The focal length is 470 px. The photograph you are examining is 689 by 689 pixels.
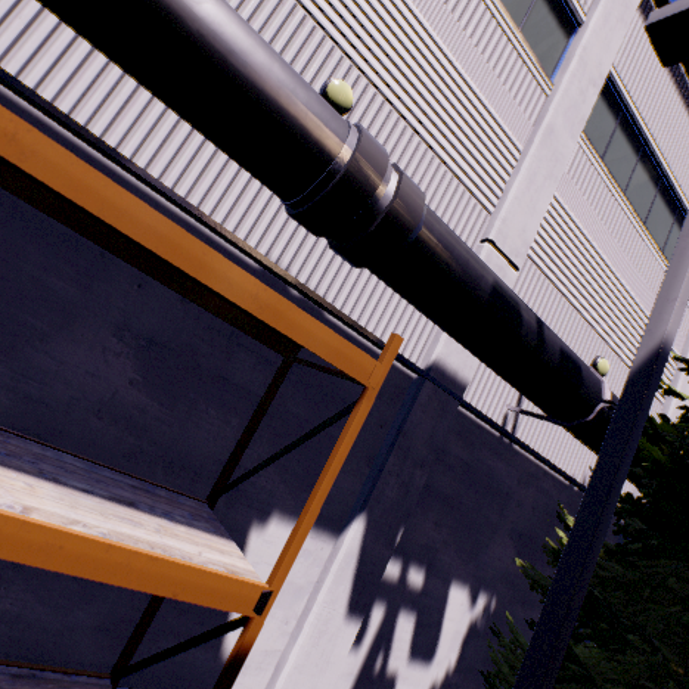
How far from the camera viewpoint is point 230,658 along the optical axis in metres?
4.21

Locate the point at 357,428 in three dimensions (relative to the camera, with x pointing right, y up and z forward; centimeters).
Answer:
(13, -79, 457)

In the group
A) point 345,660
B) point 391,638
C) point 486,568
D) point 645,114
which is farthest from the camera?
point 645,114

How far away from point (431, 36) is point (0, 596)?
8.79 meters

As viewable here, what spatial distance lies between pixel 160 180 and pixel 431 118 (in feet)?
13.9

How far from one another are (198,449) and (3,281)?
2.72 meters

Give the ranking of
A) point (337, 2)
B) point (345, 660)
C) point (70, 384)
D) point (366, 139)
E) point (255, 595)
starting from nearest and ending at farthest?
point (255, 595) < point (366, 139) < point (70, 384) < point (337, 2) < point (345, 660)

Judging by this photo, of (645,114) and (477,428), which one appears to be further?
(645,114)

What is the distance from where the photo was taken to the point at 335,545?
703cm

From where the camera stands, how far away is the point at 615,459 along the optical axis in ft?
12.8

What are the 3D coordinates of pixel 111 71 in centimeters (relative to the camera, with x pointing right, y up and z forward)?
(-240, 282, 465)

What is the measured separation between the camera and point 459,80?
7.22 meters

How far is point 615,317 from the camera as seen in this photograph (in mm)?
10589

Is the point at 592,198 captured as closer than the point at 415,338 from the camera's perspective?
No

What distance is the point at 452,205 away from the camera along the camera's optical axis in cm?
747

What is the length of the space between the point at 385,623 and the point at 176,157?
748 centimetres

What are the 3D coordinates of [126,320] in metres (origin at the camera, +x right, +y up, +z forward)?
(-2.37, 0.27, 5.09)

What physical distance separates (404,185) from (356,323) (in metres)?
2.13

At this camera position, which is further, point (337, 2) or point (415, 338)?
point (415, 338)

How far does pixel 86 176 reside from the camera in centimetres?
305

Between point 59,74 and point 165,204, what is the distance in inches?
60.1

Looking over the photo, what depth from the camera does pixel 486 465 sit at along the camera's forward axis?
28.6ft

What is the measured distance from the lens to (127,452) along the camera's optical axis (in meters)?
5.30
